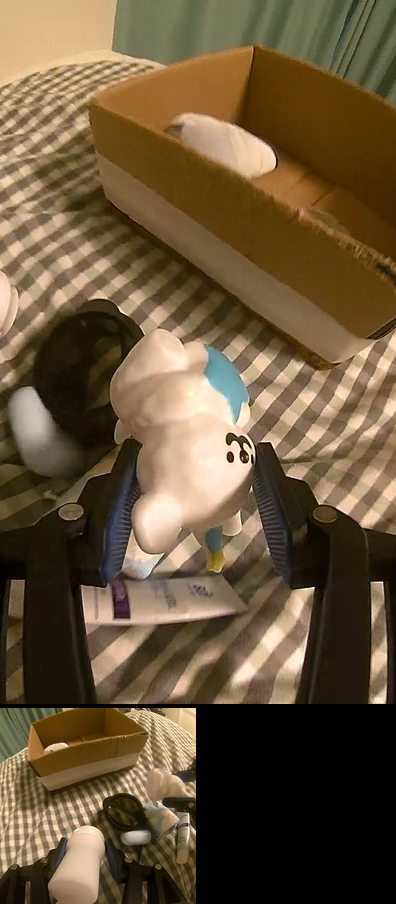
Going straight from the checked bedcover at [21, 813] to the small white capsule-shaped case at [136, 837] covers 236mm.
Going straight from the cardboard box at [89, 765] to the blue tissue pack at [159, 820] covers 151mm.
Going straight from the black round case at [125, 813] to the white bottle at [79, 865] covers 139mm.
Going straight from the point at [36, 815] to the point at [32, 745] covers 147mm.
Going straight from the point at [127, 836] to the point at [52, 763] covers 161mm.
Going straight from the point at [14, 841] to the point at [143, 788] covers 298mm.
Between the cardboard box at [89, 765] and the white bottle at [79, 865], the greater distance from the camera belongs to the cardboard box.
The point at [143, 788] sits 225mm from the camera.
